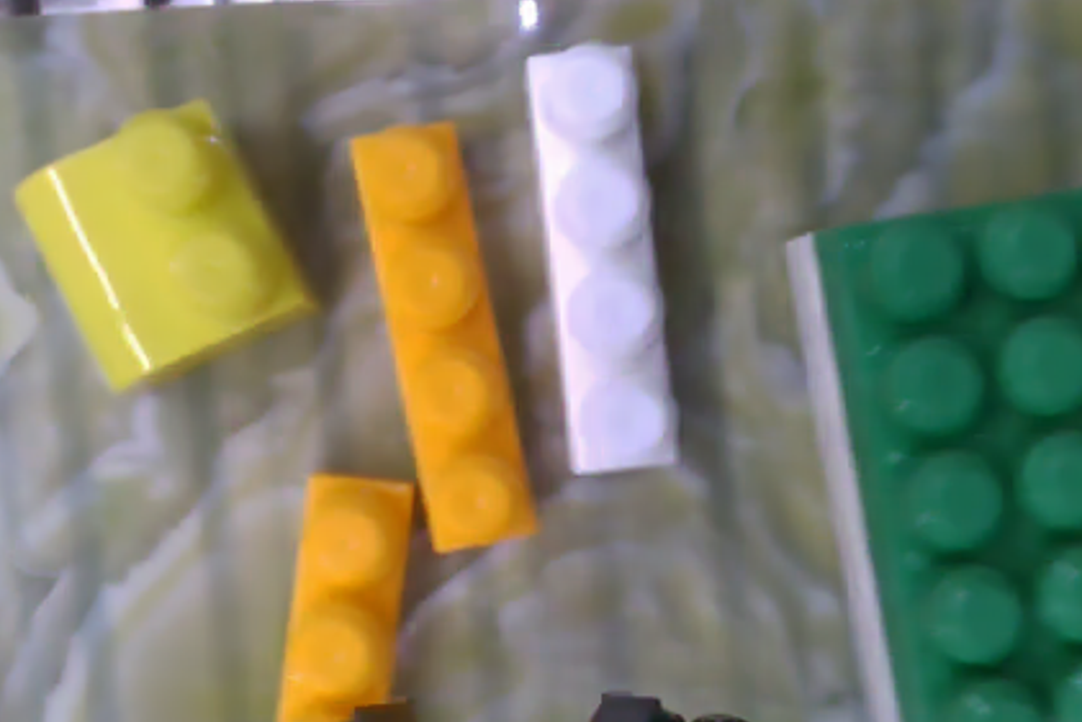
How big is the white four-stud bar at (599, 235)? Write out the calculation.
Real size ≈ 12.2 cm
Edge pixels: (578, 48), (626, 469)
Size in the image = sqrt((626 - 578)^2 + (469 - 48)^2) = 424 px
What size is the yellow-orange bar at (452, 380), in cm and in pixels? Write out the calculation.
Real size ≈ 12.1 cm
Edge pixels: (401, 129), (486, 542)
Size in the image = sqrt((486 - 401)^2 + (542 - 129)^2) = 422 px
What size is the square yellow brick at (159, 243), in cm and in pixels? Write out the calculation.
Real size ≈ 6.4 cm
Edge pixels: (106, 140), (215, 350)
Size in the image = sqrt((215 - 106)^2 + (350 - 140)^2) = 237 px
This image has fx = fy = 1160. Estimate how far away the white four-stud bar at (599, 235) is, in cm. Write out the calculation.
Depth = focal length * real size / size in the image = 1160 * 12.2 / 424 = 33.4 cm
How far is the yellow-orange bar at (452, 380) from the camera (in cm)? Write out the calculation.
Depth = focal length * real size / size in the image = 1160 * 12.1 / 422 = 33.3 cm
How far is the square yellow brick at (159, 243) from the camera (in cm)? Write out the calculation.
Depth = focal length * real size / size in the image = 1160 * 6.4 / 237 = 31.3 cm
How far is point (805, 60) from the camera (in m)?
0.372
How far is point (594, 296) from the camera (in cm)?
33.4
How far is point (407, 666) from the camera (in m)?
0.368
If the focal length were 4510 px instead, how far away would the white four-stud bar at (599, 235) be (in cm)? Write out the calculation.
Depth = focal length * real size / size in the image = 4510 * 12.2 / 424 = 129.8 cm
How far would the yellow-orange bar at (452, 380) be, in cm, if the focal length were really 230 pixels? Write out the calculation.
Depth = focal length * real size / size in the image = 230 * 12.1 / 422 = 6.6 cm
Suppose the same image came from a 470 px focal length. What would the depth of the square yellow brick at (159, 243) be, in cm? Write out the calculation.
Depth = focal length * real size / size in the image = 470 * 6.4 / 237 = 12.7 cm
